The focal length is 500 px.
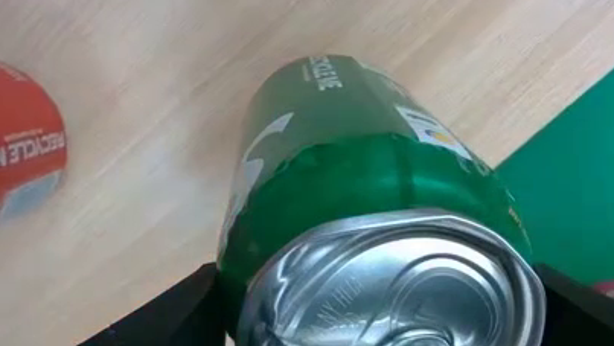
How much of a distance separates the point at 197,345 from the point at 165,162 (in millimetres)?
150

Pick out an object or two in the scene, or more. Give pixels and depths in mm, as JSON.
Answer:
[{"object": "green can", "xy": [377, 316], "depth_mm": 84}]

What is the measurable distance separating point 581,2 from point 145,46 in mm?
184

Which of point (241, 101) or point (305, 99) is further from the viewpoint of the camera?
point (241, 101)

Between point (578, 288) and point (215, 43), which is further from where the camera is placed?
point (215, 43)

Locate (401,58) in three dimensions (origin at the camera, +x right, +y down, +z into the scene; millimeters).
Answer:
(41, -48, 214)

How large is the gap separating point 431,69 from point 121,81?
13.2 cm

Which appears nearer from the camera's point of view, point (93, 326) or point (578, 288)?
point (578, 288)

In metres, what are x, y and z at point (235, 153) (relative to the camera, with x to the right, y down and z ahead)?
(-0.031, -0.008, 0.221)

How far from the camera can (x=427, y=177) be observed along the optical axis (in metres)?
0.087

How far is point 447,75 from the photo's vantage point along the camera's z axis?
21.5 centimetres

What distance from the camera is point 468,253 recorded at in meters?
0.082

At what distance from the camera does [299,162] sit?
0.091 m

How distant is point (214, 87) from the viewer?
216 mm

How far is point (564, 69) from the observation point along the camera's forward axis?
8.45 inches

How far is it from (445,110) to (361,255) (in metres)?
0.153

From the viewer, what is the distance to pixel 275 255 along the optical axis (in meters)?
0.080

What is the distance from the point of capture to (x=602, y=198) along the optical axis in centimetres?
27.3
